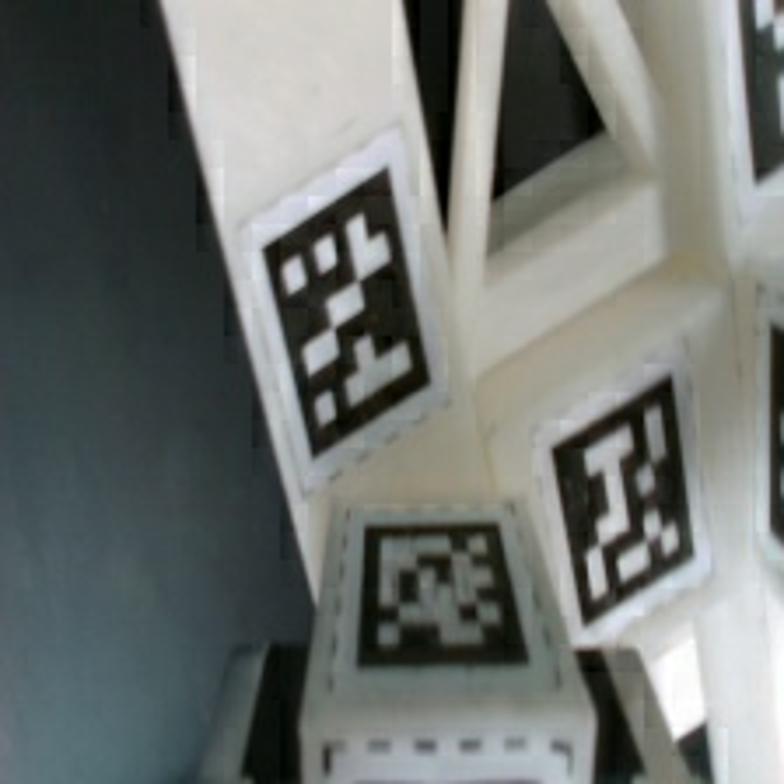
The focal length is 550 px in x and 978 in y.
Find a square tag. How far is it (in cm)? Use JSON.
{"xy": [337, 271], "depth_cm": 8.3}
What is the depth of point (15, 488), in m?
0.188
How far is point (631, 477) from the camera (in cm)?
9.1
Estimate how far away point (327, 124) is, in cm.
7.9
